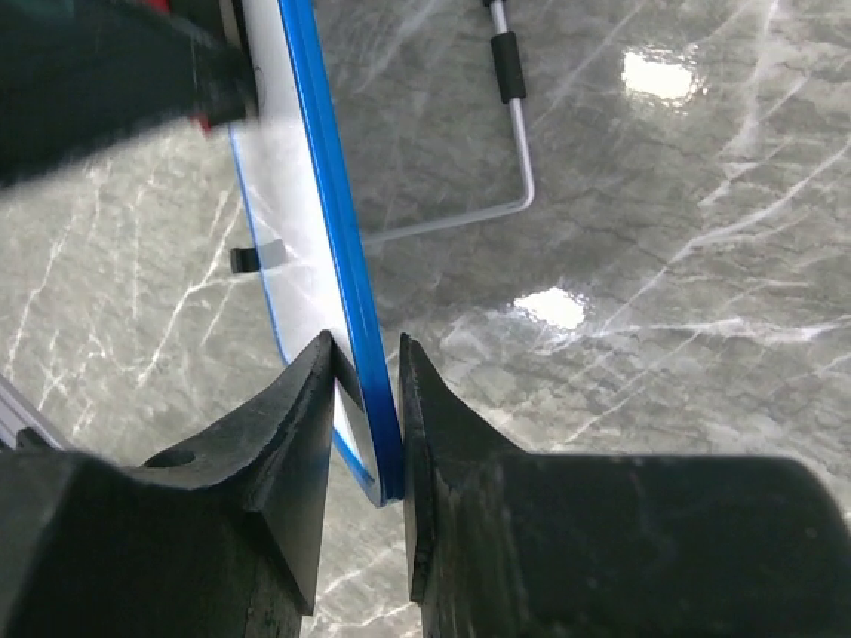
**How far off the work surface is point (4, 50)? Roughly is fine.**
Its height is 173 millimetres.

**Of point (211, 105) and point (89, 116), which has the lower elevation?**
It's point (211, 105).

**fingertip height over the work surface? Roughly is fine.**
I'd estimate 127 millimetres.

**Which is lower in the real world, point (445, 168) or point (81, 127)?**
Point (445, 168) is lower.

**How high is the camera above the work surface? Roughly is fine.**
The camera is at 243 millimetres.

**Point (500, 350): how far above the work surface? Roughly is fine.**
Its height is 0 millimetres.

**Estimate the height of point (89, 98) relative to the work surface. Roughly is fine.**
Its height is 157 millimetres.

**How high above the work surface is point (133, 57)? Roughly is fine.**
Its height is 148 millimetres.

